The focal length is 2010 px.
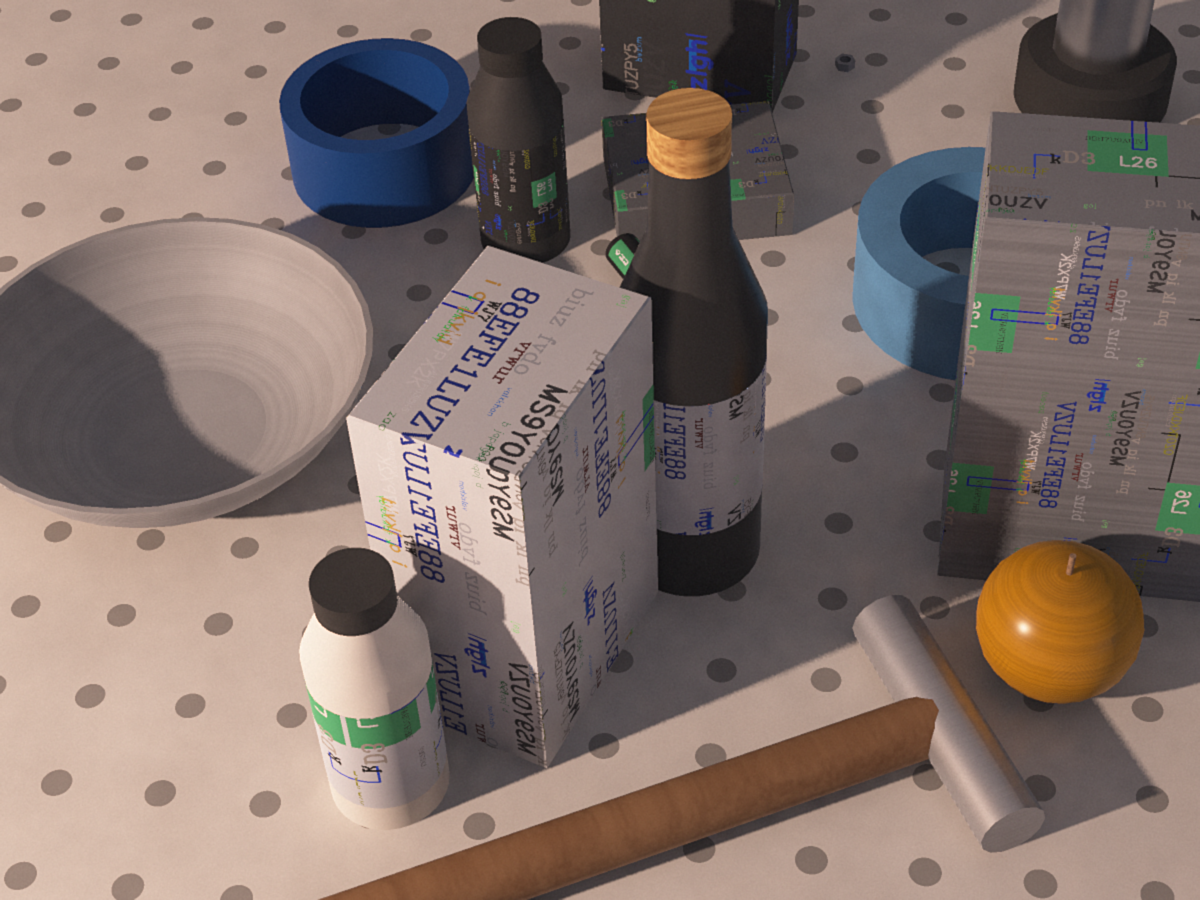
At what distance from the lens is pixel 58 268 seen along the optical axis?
0.95 meters

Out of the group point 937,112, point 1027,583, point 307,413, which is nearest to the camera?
point 1027,583

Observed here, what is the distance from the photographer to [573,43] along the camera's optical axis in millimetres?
1133

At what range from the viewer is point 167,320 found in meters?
0.96

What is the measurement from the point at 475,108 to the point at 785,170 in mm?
163

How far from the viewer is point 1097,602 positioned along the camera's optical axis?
2.535ft

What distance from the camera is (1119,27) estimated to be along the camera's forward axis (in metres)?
1.02

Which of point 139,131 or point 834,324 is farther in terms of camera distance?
point 139,131

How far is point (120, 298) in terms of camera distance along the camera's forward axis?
3.153ft

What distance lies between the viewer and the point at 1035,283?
0.73 metres

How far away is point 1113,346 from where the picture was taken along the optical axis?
0.75 metres

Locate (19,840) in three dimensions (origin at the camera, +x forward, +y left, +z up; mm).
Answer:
(783, 226, -152)

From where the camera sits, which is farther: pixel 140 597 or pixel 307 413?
pixel 307 413

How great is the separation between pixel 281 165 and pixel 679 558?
1.189 feet

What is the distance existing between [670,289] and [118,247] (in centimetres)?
33.4

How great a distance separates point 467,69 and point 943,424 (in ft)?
1.20

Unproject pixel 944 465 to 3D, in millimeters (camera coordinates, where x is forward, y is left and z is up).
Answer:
(902, -154, -7)
